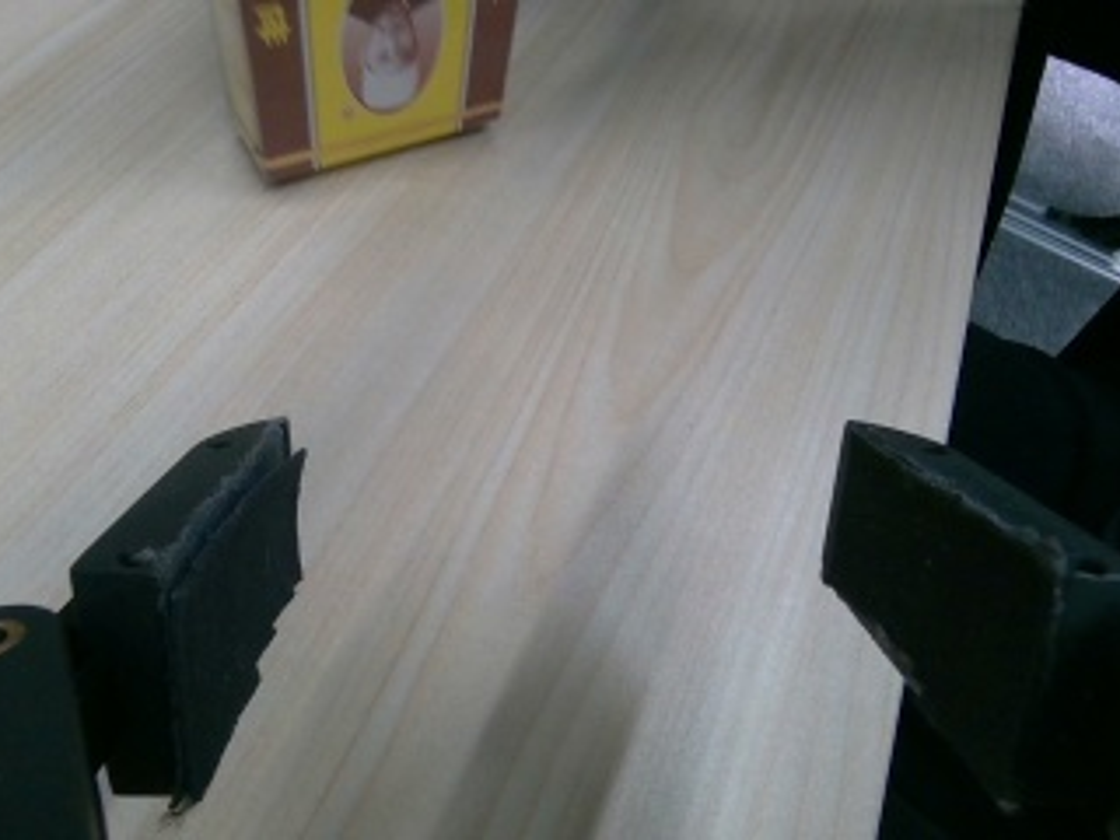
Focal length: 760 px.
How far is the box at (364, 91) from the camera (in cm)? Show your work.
Actual span ≈ 6.1 cm
Edges: (229, 91), (502, 91)
Span in the image = 502 − 229 = 273 px
Distance = focal length × actual span ÷ span in the image = 760 × 6.1 ÷ 273 = 17.0 cm
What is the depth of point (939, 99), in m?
0.229
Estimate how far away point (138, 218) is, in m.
0.160
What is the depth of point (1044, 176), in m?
1.213
